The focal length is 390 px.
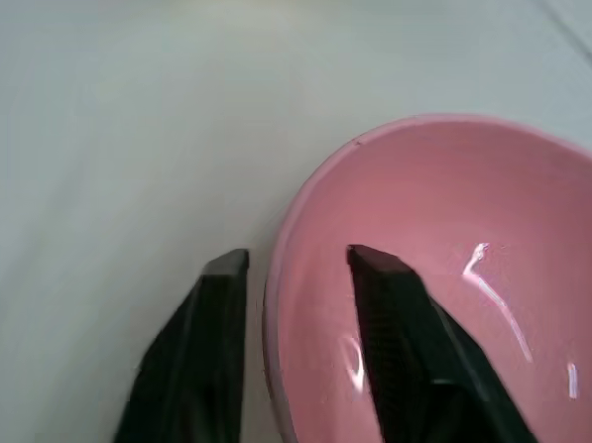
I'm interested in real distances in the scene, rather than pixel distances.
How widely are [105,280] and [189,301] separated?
0.088 m

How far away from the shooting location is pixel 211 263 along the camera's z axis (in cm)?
8.5

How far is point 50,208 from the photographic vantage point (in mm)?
150

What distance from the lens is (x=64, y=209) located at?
0.495 feet

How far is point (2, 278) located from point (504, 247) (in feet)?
0.602

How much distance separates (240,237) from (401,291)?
0.312ft

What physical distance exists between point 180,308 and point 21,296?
102mm

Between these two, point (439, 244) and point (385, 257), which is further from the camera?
point (439, 244)

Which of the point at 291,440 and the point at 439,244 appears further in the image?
the point at 439,244

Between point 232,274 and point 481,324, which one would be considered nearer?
point 232,274

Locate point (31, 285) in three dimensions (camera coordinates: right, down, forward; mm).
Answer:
(-97, 24, 138)

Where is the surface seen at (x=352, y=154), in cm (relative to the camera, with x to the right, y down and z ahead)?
(1.4, -1.7, 10.1)

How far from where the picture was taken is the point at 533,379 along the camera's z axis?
0.136m

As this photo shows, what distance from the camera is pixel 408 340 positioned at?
0.064 meters

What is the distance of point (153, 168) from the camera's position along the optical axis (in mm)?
166

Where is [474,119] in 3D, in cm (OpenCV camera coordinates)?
(5.2, -3.0, 11.6)

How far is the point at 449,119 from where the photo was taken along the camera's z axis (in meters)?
0.113

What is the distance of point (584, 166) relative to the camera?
0.403ft

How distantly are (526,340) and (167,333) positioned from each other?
0.432 feet

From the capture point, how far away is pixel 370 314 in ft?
0.268
